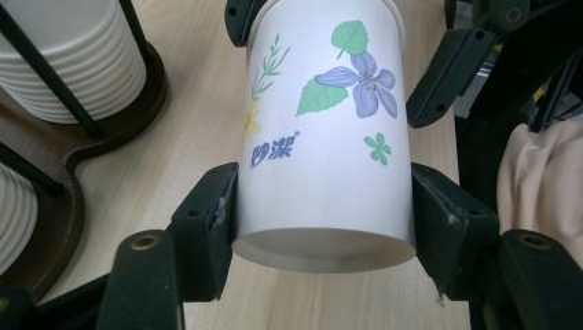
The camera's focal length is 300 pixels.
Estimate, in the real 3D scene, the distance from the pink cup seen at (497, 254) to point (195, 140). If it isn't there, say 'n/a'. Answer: n/a
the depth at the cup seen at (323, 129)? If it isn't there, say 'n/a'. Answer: Roughly 6.9 centimetres.
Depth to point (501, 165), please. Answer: Roughly 28.1 centimetres.
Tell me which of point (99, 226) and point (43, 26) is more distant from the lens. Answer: Point (99, 226).
